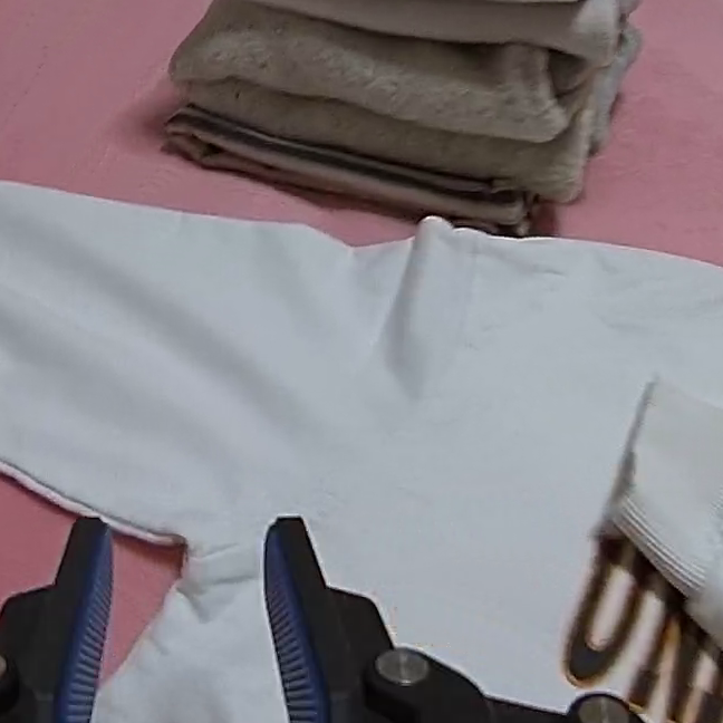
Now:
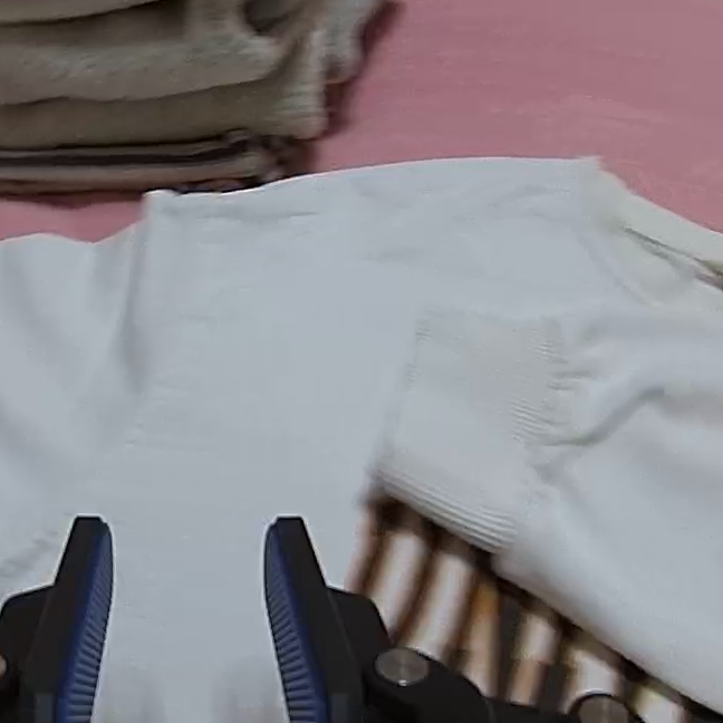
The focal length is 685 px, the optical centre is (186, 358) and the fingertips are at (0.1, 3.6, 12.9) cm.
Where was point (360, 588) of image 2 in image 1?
[585, 607]
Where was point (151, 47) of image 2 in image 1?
[458, 84]
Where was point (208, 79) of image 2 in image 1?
[503, 130]
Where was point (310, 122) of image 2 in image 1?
[570, 190]
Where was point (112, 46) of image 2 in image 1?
[418, 71]
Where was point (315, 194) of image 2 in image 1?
[564, 256]
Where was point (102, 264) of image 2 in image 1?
[362, 270]
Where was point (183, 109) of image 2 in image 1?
[463, 147]
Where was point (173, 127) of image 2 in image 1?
[447, 160]
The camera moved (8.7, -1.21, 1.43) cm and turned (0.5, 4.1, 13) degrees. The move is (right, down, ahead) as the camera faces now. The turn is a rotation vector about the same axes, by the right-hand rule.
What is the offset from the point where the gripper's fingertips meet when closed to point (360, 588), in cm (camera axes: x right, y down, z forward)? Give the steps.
Match in image 1: (585, 607)
Lens distortion: too large to triangulate
Depth: about 18.9 cm
Right of the camera: about 5.1 cm
Down from the camera: about 6.8 cm
From the fingertips = (right, down, depth) - fingertips = (5.1, 6.8, 18.9) - (0.1, 3.6, 12.9) = (5.0, 3.2, 6.0) cm
Would closing now pinch that exact spot? no
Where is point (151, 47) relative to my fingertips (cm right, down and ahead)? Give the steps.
Match in image 1: (458, 84)
Lens distortion: too large to triangulate
Depth: about 26.9 cm
Right of the camera: about -1.5 cm
Down from the camera: about -13.2 cm
From the fingertips = (right, down, depth) - fingertips = (-1.5, -13.2, 26.9) - (0.1, 3.6, 12.9) = (-1.6, -16.8, 14.0) cm
Would closing now pinch that exact spot? no
